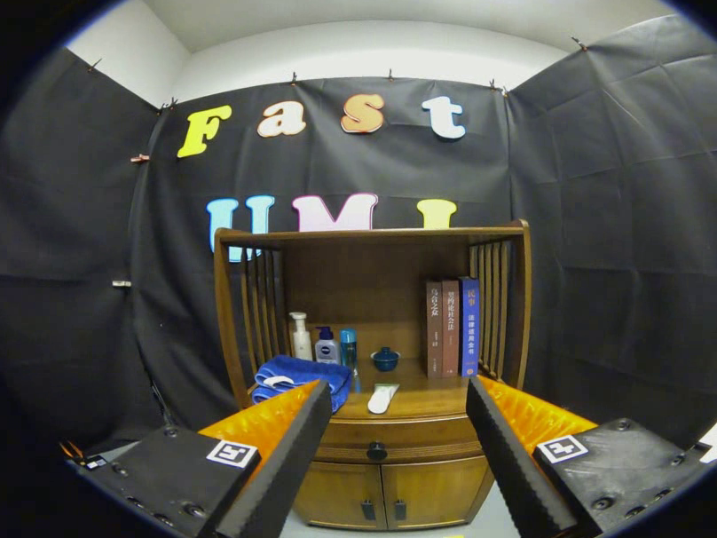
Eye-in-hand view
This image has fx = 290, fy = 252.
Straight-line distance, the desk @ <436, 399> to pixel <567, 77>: 147.1 centimetres.
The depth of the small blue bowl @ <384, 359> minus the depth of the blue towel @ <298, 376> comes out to 14.3 centimetres.
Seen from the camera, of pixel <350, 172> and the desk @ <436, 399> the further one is pixel <350, 172>.
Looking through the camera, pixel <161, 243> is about 113.6 centimetres away.
